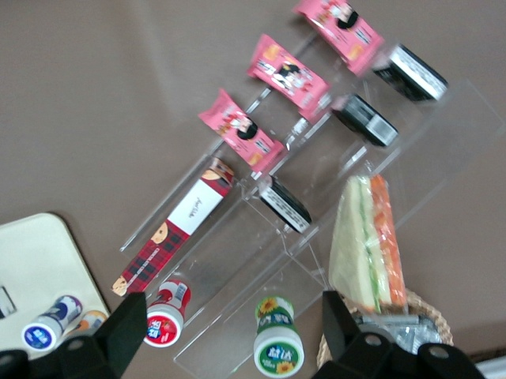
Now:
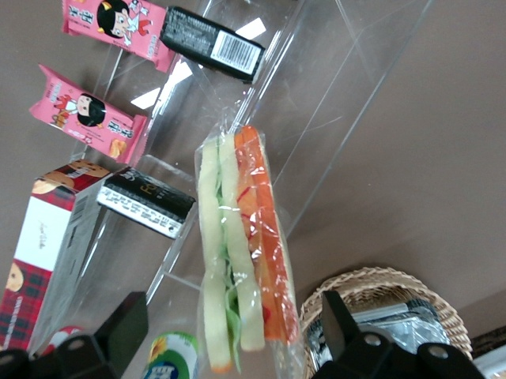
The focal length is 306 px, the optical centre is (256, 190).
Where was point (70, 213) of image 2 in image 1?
[221, 198]
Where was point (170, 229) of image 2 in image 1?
[300, 226]
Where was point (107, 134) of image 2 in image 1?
[252, 147]
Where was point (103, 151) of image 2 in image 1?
[245, 158]
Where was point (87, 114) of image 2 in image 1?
[245, 131]
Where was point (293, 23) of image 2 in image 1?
[389, 103]
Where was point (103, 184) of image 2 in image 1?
[268, 185]
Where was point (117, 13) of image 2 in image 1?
[290, 73]
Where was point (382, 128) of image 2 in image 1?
[427, 188]
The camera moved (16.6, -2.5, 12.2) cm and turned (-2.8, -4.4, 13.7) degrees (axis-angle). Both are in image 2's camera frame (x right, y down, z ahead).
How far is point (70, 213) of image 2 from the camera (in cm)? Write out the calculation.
In image 1: (221, 198)
Lens distortion: small
Corrected for the turn = (221, 198) rotated by (2.8, 4.4, -13.7) degrees = (246, 188)
Shift in x = 246 - 70 = 176 px
Pixels from centre = 246 - 256 = -10 px
Depth = (focal length * move right - pixels from centre * move ahead) / shift = (306 * 16.6 - (-10) * 12.2) / 176 = (5079.6 - (-122)) / 176 = 5201.6 / 176 = 29.6 cm
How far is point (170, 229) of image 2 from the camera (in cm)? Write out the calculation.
In image 1: (300, 226)
Lens distortion: small
Corrected for the turn = (300, 226) rotated by (2.8, 4.4, -13.7) degrees = (329, 197)
Shift in x = 329 - 170 = 159 px
Pixels from centre = 329 - 256 = 73 px
Depth = (focal length * move right - pixels from centre * move ahead) / shift = (306 * 16.6 - 73 * 12.2) / 159 = (5079.6 - 890.6) / 159 = 4189 / 159 = 26.3 cm
